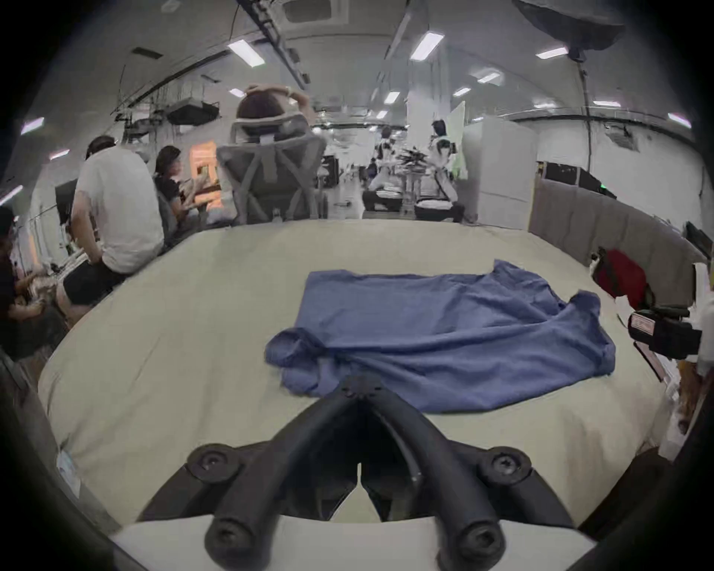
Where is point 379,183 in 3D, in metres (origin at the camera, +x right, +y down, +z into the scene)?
(0.380, -1.814, 3.429)

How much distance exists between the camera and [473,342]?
27.6 centimetres

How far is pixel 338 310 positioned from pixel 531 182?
368.3 centimetres

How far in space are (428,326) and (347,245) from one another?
0.416 metres

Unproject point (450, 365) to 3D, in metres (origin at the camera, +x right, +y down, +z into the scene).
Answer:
(0.117, 0.101, 0.239)

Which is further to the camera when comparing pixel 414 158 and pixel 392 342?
pixel 414 158

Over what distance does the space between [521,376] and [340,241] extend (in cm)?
63.2

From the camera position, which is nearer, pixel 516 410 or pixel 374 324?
pixel 516 410

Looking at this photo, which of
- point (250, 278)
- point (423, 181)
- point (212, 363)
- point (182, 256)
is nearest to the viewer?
point (212, 363)

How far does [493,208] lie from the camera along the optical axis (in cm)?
261.2

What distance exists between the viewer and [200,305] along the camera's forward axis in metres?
0.374

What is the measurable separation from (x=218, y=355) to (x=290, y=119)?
887 mm

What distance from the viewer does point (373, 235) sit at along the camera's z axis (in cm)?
75.8

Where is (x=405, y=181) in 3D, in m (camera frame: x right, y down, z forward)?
(0.881, -1.901, 3.498)

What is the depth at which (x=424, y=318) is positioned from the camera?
34.1 cm

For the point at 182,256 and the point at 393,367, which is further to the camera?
the point at 182,256

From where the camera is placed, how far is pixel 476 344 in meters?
0.275

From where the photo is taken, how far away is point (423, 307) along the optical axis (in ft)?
1.191

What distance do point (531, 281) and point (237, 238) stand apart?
40.70 inches

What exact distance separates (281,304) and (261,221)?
2.685ft

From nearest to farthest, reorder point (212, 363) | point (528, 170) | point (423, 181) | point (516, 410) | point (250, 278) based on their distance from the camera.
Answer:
point (516, 410), point (212, 363), point (250, 278), point (528, 170), point (423, 181)

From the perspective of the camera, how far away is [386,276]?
468mm

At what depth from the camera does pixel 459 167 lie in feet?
9.407
